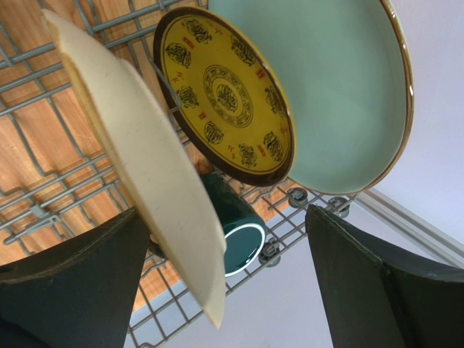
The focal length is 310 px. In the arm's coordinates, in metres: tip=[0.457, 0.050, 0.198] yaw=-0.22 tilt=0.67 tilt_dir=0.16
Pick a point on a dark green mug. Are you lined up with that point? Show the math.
Dark green mug: pixel (244, 236)
Where the gripper would land, going straight down: (108, 93)
Offset right in the image ~ 0.071 m
Offset up in the image ~ -0.137 m
Image right, in the arm's axes = (cos(yaw), sin(yaw)) = (cos(-0.22), sin(-0.22)) = (0.976, -0.218)
Image up, in the arm's axes = (-sin(yaw), cos(yaw)) = (0.218, 0.976)
Move = offset right * image right + offset up * image up = 0.071 * (0.976, -0.218) + (-0.137) * (0.218, 0.976) = (0.039, -0.149) m
Goal = tip + move = (0.457, 0.050) + (0.039, -0.149) = (0.496, -0.099) m
Distance to move = sqrt(0.039**2 + (-0.149)**2) = 0.154 m
Lined up (within 0.02 m)? 0.154 >= 0.02, so no
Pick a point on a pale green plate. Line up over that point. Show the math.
Pale green plate: pixel (338, 87)
Where the gripper would land, going straight down: (108, 93)
Offset right in the image ~ 0.107 m
Offset up in the image ~ 0.026 m
Image right, in the arm's axes = (cos(yaw), sin(yaw)) = (cos(-0.22), sin(-0.22)) = (0.976, -0.218)
Image up, in the arm's axes = (-sin(yaw), cos(yaw)) = (0.218, 0.976)
Move = offset right * image right + offset up * image up = 0.107 * (0.976, -0.218) + 0.026 * (0.218, 0.976) = (0.110, 0.002) m
Goal = tip + move = (0.457, 0.050) + (0.110, 0.002) = (0.567, 0.052) m
Distance to move = sqrt(0.110**2 + 0.002**2) = 0.110 m
Already lined up (within 0.02 m)? 0.110 >= 0.02, so no
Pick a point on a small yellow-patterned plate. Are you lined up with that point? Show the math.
Small yellow-patterned plate: pixel (226, 94)
Where the gripper would land, going straight down: (108, 93)
Offset right in the image ~ 0.070 m
Offset up in the image ~ 0.005 m
Image right, in the arm's axes = (cos(yaw), sin(yaw)) = (cos(-0.22), sin(-0.22)) = (0.976, -0.218)
Image up, in the arm's axes = (-sin(yaw), cos(yaw)) = (0.218, 0.976)
Move = offset right * image right + offset up * image up = 0.070 * (0.976, -0.218) + 0.005 * (0.218, 0.976) = (0.069, -0.010) m
Goal = tip + move = (0.457, 0.050) + (0.069, -0.010) = (0.526, 0.040) m
Distance to move = sqrt(0.069**2 + (-0.010)**2) = 0.070 m
Lined up (within 0.02 m)? 0.070 >= 0.02, so no
